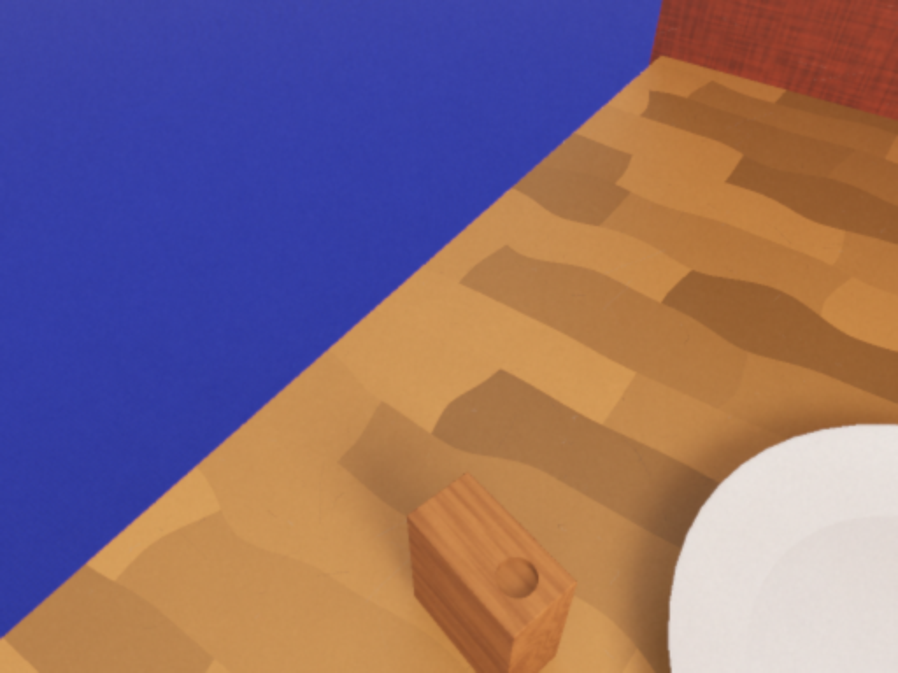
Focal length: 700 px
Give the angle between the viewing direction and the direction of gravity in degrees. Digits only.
44
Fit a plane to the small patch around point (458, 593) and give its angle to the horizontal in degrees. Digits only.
90
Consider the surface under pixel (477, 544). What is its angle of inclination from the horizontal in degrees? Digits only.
0
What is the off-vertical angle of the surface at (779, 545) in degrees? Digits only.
70
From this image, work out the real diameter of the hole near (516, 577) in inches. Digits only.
0.7
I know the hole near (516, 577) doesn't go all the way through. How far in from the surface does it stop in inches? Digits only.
0.2
